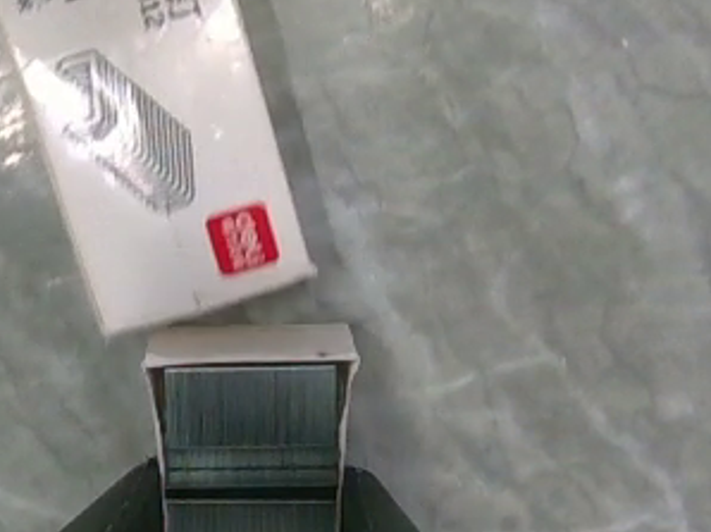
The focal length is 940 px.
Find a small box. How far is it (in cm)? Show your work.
Location: (115, 5)
Endpoints: (41, 140), (256, 75)
Size in the image = sqrt((256 - 41)^2 + (140 - 75)^2) = 225 px
Actual size: about 3.0 cm
Depth = focal length * actual size / size in the image = 940 * 3.0 / 225 = 12.5 cm
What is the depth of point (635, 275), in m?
0.146
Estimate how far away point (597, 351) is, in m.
0.149
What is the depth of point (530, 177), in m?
0.141
